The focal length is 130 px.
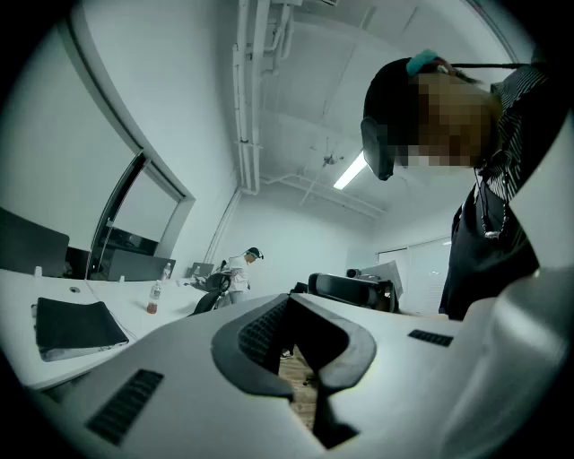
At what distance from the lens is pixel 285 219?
2.69 metres

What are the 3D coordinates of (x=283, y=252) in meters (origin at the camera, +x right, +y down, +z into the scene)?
(-0.031, 0.411, 2.529)

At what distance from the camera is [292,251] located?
256.3cm

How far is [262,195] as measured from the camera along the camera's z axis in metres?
2.73

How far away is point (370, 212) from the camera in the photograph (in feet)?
9.50

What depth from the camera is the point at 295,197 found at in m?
2.85

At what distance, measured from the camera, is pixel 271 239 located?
100.11 inches

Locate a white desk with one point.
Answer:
[126,301]

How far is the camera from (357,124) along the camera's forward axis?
142.0 centimetres

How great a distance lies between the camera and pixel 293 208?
278.5 cm
